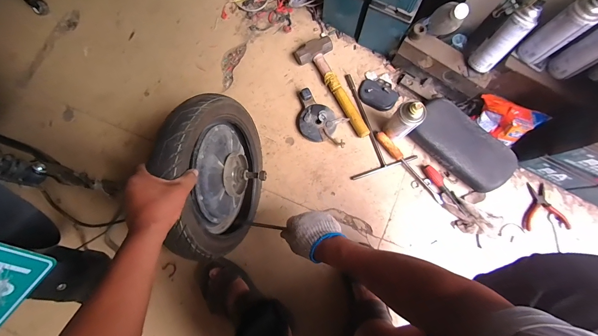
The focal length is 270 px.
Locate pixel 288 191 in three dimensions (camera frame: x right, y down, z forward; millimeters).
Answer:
(-29, 67, 765)

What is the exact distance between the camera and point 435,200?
29.79 inches

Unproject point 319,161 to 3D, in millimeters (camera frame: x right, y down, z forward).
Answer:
(59, -18, 783)

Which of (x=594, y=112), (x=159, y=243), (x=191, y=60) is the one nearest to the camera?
(x=159, y=243)

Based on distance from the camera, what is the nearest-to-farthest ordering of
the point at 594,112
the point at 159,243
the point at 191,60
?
the point at 159,243 → the point at 594,112 → the point at 191,60

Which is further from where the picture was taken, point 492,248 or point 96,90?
point 96,90

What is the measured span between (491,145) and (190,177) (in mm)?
771

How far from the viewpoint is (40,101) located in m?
0.832

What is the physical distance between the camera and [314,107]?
786 millimetres

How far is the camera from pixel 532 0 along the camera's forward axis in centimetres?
54.8

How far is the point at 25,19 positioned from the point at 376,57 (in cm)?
114.1

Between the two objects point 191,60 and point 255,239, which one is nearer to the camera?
point 255,239

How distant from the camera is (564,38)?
561 mm

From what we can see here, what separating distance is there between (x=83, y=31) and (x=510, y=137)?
1355 millimetres

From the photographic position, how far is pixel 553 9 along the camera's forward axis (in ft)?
1.822

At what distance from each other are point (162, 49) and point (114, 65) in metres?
0.164

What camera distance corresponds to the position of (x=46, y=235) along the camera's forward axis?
0.354 m

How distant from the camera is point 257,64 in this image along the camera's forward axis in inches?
33.43

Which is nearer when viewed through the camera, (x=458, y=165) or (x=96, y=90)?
(x=458, y=165)

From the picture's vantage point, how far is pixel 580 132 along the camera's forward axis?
694 millimetres

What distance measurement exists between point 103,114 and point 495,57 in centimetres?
110.3

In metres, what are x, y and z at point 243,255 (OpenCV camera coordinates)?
(-0.157, 0.244, 0.750)

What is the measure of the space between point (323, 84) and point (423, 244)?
1.797 feet
